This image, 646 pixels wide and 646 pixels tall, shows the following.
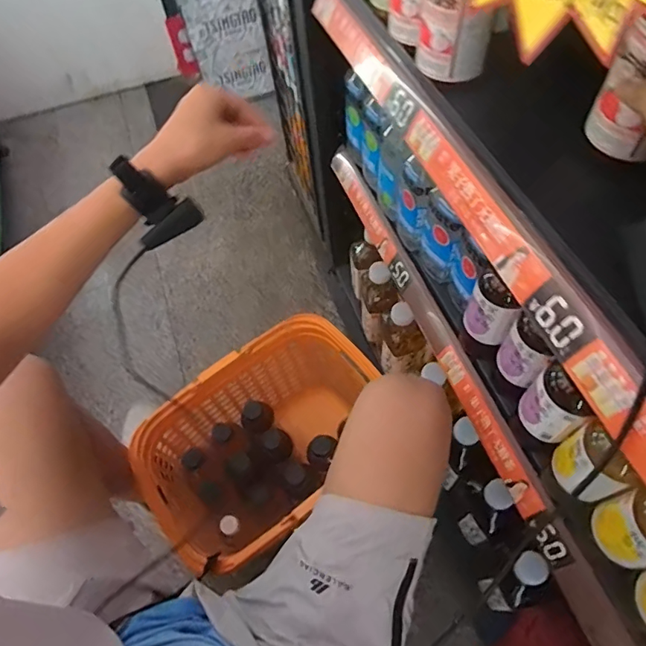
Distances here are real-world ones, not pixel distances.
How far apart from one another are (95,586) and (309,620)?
240mm

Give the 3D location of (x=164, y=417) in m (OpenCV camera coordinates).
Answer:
(-0.278, 0.167, 0.835)

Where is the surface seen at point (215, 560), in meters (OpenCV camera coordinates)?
(-0.158, 0.348, 0.695)

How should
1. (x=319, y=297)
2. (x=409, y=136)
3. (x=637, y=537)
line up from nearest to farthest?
(x=637, y=537) → (x=409, y=136) → (x=319, y=297)

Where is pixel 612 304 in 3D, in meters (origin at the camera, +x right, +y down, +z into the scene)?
(0.204, -0.013, 0.335)

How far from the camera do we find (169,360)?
114.1 cm

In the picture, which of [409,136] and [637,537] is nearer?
[637,537]

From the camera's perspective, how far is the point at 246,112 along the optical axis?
527mm

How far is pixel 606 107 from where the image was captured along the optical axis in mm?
382

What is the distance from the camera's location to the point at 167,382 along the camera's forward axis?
1126 millimetres

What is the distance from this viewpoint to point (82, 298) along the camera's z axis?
1.20m

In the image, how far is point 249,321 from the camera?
1.22 metres

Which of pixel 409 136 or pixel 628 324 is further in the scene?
pixel 409 136

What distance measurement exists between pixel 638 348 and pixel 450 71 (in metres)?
0.31

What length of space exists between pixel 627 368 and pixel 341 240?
826 millimetres

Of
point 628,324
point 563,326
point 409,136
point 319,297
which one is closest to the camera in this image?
point 628,324

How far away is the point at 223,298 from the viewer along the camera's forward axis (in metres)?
1.26

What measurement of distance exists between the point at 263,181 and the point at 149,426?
2.936 ft

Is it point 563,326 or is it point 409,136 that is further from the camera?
point 409,136

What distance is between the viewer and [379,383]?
58.3 centimetres

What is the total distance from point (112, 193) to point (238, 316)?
0.79m

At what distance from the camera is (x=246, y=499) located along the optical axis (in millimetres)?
827

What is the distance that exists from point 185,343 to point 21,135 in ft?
3.56
